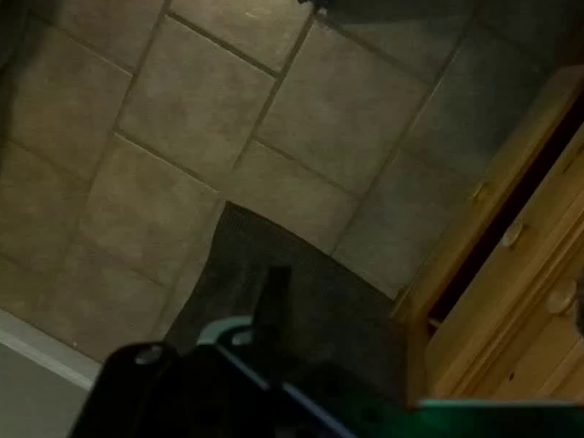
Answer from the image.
Between the point at (x=73, y=303) and the point at (x=439, y=30), the one more in the foreground is the point at (x=439, y=30).
The point at (x=134, y=40) and the point at (x=73, y=303) sit about 0.7 metres from each other.
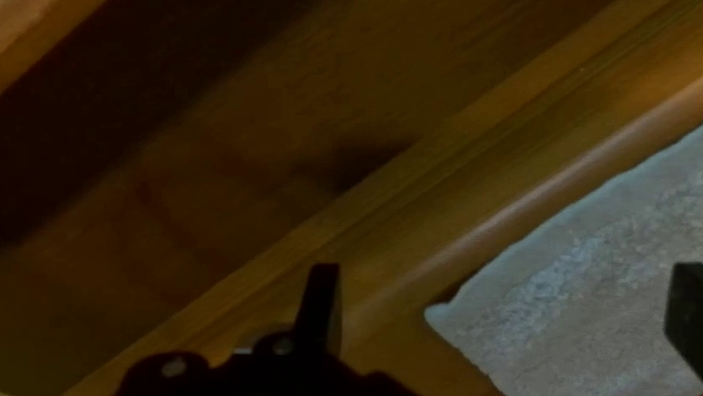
Between the point at (x=35, y=190) and the point at (x=391, y=304), the one more in the foreground is the point at (x=391, y=304).
The point at (x=35, y=190) and the point at (x=391, y=304) sit about 0.3 metres from each other.
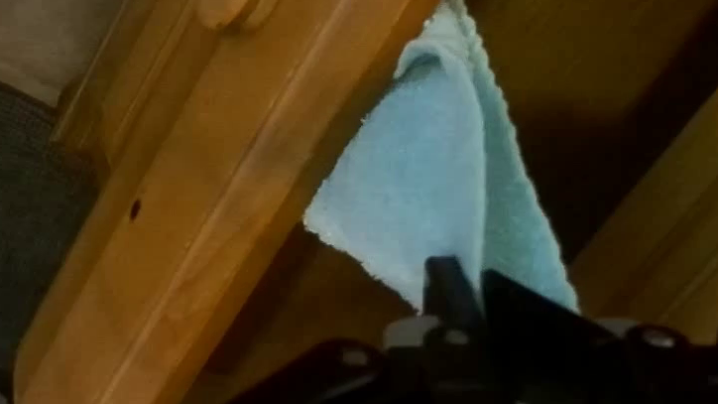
Between the point at (x=511, y=290) and the point at (x=629, y=213), the one more in the foreground is the point at (x=511, y=290).
The point at (x=460, y=302) and the point at (x=339, y=296) sit about 0.3 metres from each other.
